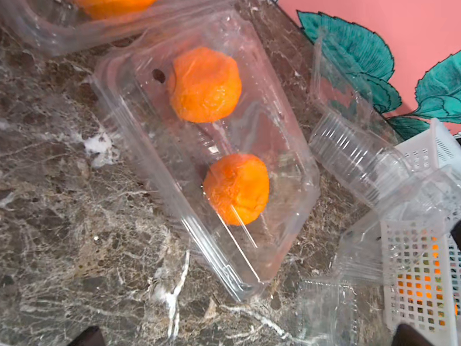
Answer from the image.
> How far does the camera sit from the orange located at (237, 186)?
23.0cm
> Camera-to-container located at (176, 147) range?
24.5cm
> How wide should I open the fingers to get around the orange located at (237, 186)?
5.4cm
